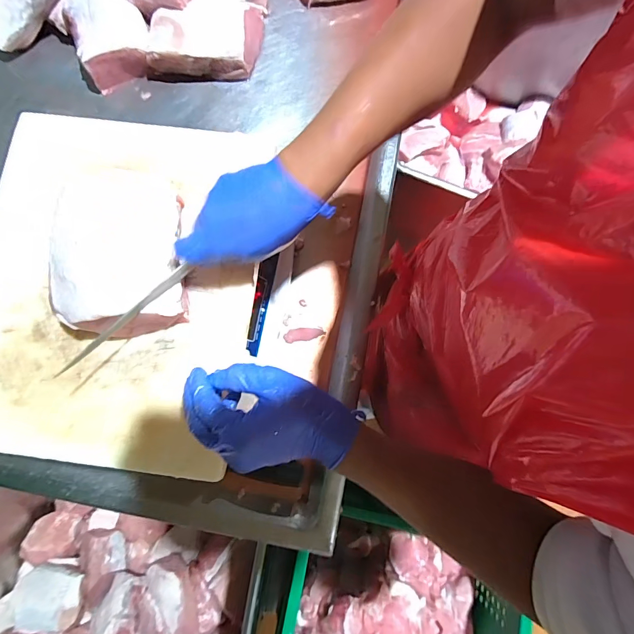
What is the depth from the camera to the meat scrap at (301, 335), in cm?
57.6
